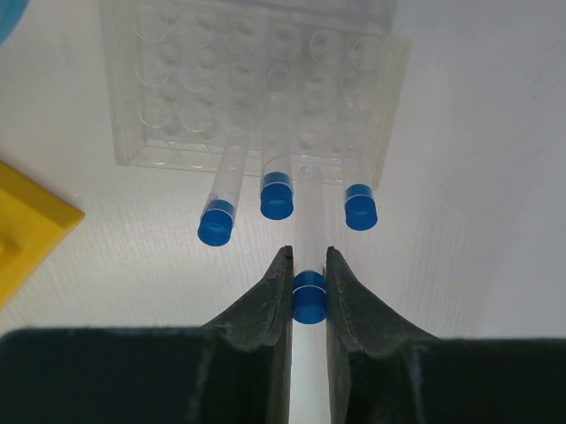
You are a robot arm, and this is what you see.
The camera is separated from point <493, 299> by 0.285 meters.
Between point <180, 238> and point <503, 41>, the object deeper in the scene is point <180, 238>.
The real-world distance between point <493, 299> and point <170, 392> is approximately 0.312 meters.
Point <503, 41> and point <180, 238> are 0.224 meters apart.
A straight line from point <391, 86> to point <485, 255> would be 0.146 meters long.
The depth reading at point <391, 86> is 0.207 meters.
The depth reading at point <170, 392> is 0.031 meters.
